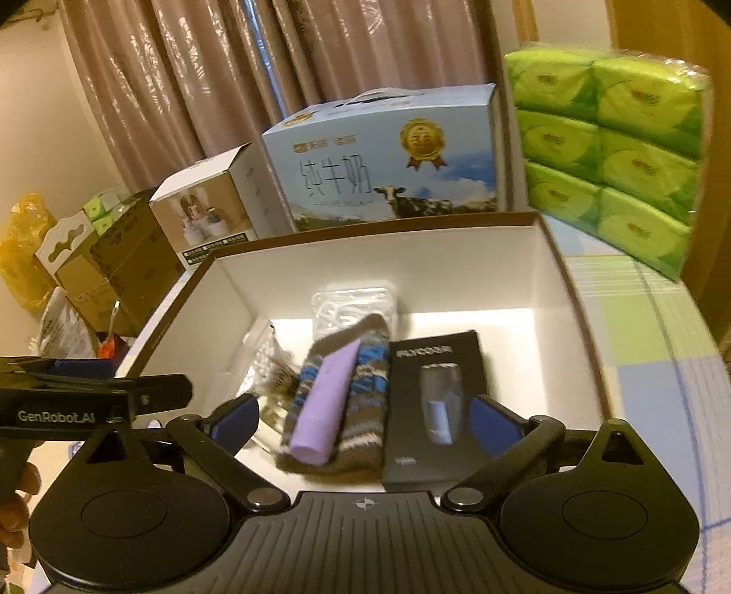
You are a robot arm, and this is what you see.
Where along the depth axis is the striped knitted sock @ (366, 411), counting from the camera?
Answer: 23.6 centimeters.
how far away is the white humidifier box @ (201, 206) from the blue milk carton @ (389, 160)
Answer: 24.2 centimeters.
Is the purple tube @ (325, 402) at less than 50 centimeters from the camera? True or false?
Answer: True.
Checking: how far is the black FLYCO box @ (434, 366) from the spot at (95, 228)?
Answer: 146.7 centimeters.
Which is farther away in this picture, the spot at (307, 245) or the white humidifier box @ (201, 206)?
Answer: The white humidifier box @ (201, 206).
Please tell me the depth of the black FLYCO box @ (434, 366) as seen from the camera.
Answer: 26.2 centimeters.
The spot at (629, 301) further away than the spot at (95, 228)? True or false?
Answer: False.
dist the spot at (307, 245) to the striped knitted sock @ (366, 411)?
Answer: 17.5 centimeters.
